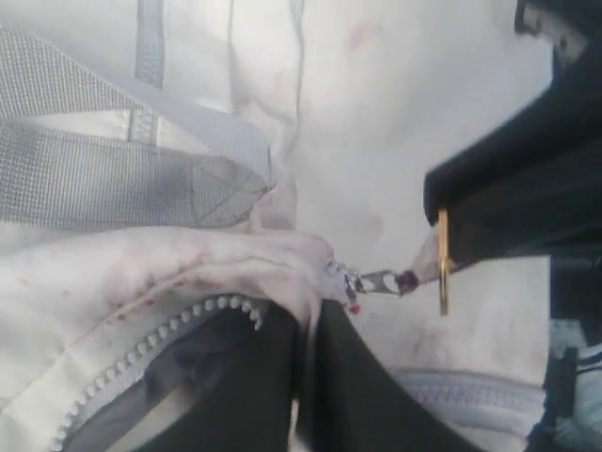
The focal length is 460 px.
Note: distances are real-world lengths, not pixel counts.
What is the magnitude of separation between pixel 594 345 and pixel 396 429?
50.9 cm

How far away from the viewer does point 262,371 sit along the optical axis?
0.266ft

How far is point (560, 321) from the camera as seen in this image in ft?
1.584

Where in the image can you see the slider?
(377,281)

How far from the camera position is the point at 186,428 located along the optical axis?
2.51 inches

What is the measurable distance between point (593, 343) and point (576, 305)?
1.77 inches

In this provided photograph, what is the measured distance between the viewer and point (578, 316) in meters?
0.470

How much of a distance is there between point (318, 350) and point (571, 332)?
1.597ft

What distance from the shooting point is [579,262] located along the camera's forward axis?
1.595ft

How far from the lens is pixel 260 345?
0.298 ft

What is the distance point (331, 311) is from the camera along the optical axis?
10.7cm

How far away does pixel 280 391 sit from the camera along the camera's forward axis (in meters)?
0.077

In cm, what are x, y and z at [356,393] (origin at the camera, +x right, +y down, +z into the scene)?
(0.9, 3.1, 7.6)

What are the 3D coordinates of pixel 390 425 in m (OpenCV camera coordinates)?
(0.013, 0.031, 0.067)
